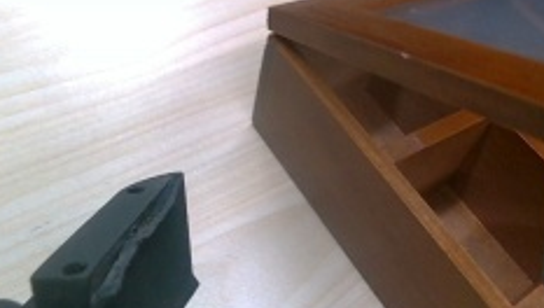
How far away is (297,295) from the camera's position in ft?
0.613

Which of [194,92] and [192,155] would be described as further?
[194,92]

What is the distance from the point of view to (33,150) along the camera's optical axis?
0.207m

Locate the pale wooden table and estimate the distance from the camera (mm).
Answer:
[1,75], 227 mm

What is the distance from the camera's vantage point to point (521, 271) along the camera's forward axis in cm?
20.4

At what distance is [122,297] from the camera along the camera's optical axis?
7.1 cm

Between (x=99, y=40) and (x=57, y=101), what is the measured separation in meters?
0.042

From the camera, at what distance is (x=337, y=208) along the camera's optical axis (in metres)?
0.196

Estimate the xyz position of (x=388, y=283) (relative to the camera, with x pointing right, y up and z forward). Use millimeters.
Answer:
(43, -48, 183)

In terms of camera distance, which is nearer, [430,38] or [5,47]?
[430,38]

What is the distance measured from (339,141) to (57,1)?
0.167m

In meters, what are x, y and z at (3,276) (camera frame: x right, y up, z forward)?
(-0.089, -0.041, 0.176)

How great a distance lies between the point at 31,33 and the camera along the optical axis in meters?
0.245

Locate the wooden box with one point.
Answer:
(374, 206)

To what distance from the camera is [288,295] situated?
0.611 ft

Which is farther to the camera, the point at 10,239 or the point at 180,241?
the point at 10,239

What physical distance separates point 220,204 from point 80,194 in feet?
0.173

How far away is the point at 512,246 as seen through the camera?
20.6 centimetres

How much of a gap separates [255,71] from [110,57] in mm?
68

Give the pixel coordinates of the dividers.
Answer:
(456, 141)
